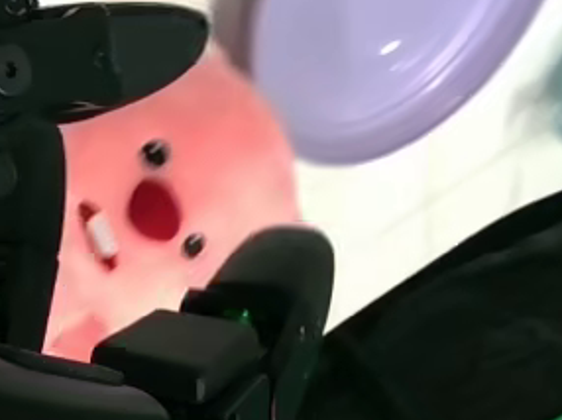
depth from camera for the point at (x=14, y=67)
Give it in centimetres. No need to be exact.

Around 8 cm.

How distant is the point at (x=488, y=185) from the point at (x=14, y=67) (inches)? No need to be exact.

Around 22 in.

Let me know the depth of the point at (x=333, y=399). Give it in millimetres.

Around 959 mm.

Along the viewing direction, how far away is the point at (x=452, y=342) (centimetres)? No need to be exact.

Around 92 cm.

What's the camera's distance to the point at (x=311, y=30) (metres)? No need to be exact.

Around 0.39 m.

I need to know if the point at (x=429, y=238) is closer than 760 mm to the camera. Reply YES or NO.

YES.

